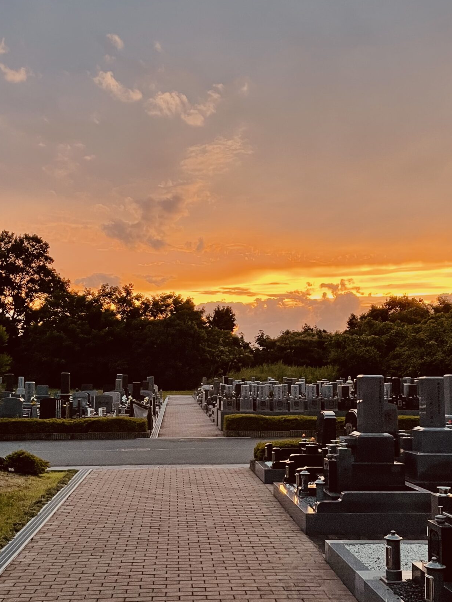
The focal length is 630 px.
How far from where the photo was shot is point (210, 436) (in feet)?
73.0

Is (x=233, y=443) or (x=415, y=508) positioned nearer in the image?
(x=415, y=508)

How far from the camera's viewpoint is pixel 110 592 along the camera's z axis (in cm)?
646

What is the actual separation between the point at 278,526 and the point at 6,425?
1487cm

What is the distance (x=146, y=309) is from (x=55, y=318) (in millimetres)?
9442

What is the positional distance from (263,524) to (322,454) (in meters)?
2.63

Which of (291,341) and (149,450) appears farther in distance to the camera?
(291,341)

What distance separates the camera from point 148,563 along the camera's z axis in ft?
24.4

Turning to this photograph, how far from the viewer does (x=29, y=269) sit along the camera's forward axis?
6315cm

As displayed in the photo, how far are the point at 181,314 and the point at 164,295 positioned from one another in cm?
453

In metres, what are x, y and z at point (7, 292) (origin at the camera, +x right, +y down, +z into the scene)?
(-21.51, -0.79, 61.92)

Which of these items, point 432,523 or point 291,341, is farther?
point 291,341

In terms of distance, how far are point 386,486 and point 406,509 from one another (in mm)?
516

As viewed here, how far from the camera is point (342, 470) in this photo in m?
9.75

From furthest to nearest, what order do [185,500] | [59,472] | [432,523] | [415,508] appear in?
[59,472], [185,500], [415,508], [432,523]

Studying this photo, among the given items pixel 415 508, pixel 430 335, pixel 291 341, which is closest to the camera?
pixel 415 508

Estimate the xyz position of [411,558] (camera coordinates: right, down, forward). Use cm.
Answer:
(213, 296, 716)

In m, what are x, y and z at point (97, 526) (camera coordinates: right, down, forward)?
(-1.93, 3.39, 9.27)

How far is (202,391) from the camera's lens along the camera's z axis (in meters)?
40.9

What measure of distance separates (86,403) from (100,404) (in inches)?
53.5

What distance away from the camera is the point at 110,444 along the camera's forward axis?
2013 cm

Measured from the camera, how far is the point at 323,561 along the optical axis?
7.59 m

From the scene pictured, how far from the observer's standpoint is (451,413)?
13.5m
